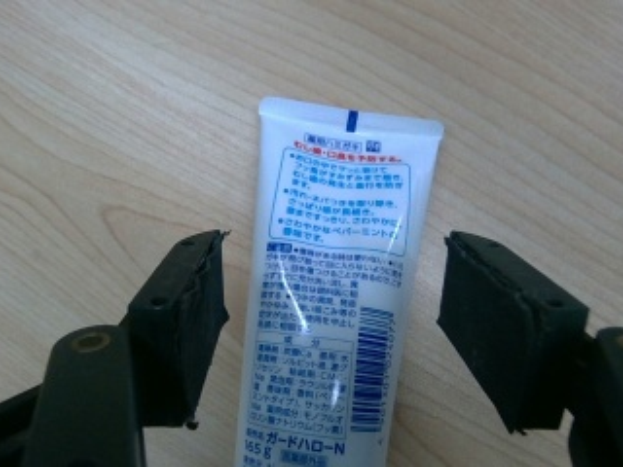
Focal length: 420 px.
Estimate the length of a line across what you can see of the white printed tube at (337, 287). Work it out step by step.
Real span ≈ 4.6 cm
Endpoints: (251, 281), (409, 292)
Span in pixels = √((409 − 251)² + (292 − 281)²) = 158 px
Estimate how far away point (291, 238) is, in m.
0.12
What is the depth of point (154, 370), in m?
0.07
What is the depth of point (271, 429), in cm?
10.8
